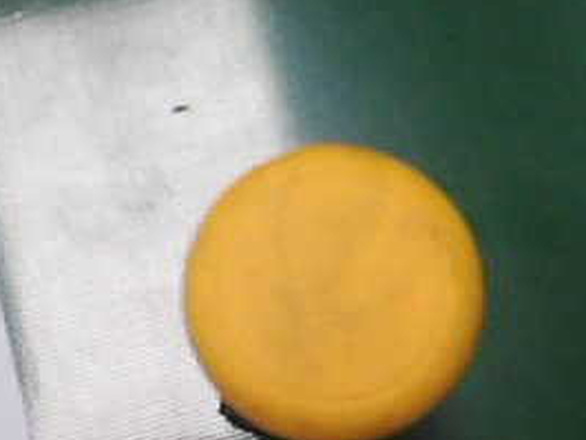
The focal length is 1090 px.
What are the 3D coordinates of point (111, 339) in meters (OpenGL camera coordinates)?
(-0.034, -0.023, -0.207)

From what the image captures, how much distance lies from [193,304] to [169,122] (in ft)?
0.305

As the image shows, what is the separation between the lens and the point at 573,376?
20.3 cm

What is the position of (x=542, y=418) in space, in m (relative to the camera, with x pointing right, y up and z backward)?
(0.046, -0.037, -0.201)

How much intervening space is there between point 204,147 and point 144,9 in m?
0.031

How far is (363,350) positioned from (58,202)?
106 millimetres

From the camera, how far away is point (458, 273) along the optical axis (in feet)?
0.415

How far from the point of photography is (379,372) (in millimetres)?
123

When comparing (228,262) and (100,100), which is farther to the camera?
(100,100)

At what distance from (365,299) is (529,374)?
3.46 inches

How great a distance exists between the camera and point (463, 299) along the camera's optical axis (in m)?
0.126

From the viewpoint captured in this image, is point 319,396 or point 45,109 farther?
point 45,109

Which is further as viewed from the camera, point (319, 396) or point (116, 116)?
point (116, 116)

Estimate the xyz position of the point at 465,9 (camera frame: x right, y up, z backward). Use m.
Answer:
(0.035, 0.042, -0.220)

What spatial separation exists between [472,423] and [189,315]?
8.9 cm

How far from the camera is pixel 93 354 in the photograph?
0.675 feet

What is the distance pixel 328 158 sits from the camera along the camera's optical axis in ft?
0.431

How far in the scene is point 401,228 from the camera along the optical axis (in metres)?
0.127

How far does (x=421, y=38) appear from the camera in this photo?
0.219 meters

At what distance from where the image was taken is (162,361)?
0.205 meters

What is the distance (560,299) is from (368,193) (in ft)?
0.295
